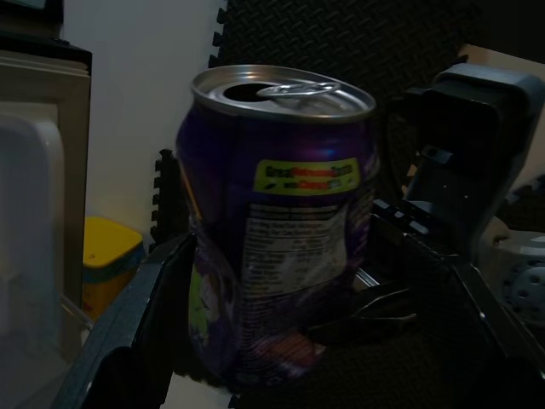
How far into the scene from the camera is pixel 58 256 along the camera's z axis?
284 mm

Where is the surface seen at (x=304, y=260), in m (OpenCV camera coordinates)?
(0.009, 0.015, 0.100)

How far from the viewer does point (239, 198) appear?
8.8 cm

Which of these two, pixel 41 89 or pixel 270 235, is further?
pixel 41 89

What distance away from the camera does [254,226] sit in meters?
0.09

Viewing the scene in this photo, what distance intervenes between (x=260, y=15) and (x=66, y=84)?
0.66 m

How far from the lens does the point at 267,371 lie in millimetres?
113

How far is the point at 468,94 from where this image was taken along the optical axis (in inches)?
6.49

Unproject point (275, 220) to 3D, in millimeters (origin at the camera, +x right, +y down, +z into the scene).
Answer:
(1, 3, 90)

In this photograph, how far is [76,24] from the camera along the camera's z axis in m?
0.88

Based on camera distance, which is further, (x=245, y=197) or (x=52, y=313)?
(x=52, y=313)

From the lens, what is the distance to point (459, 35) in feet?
2.28

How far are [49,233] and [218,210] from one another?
24.4 centimetres

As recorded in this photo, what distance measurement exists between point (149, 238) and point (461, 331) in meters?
0.98

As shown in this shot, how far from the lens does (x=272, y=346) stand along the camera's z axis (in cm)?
11.1

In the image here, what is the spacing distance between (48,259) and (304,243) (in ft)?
0.88

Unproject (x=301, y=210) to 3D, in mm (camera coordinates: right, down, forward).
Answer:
(8, 0, 90)

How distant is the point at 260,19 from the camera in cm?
80.3

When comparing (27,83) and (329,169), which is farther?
(27,83)

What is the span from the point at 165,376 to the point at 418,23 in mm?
822

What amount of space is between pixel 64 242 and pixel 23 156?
8.8 cm
